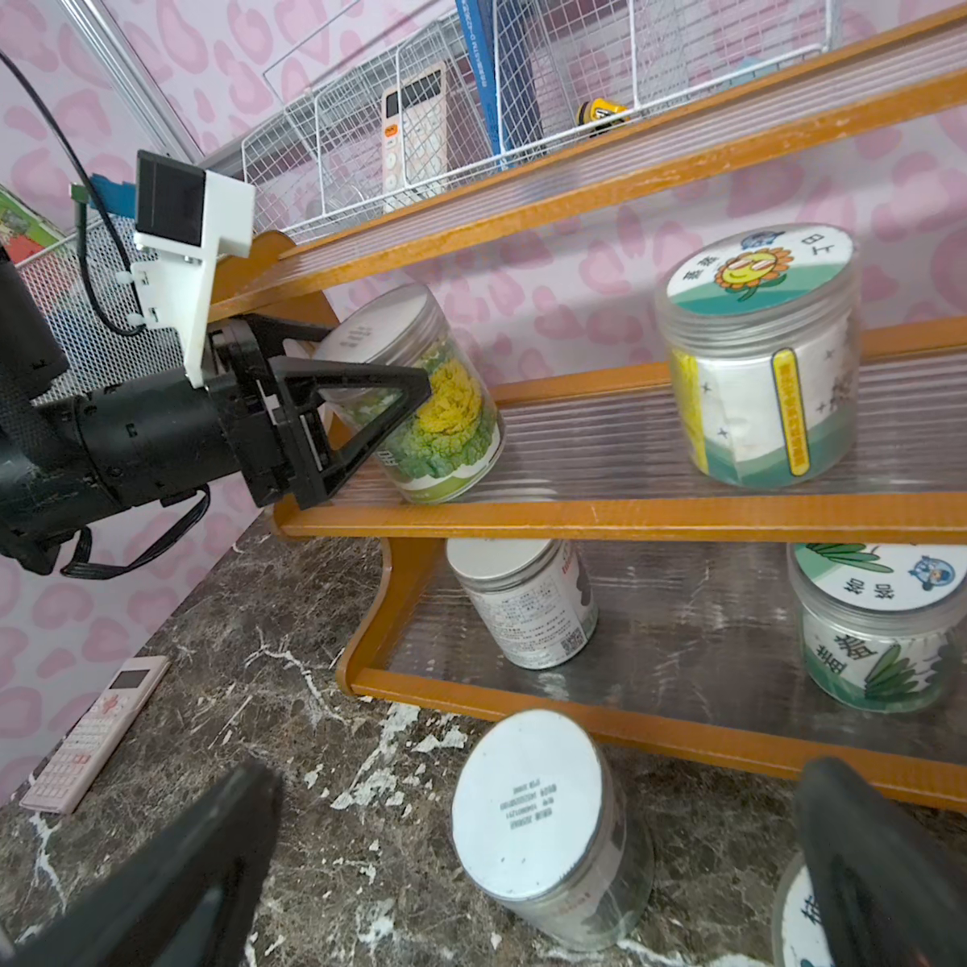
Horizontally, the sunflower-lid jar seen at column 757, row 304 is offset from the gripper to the right.
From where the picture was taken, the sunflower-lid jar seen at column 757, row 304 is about 9.0 in away.
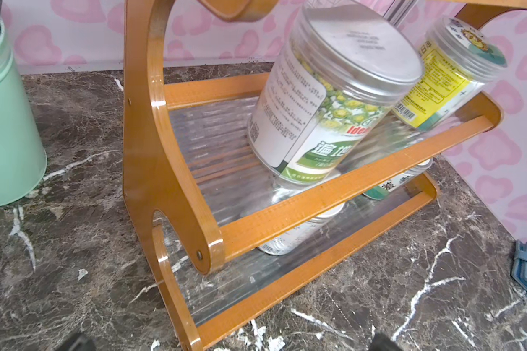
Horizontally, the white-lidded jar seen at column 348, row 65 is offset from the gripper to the right.
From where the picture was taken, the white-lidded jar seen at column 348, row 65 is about 6.0 in away.
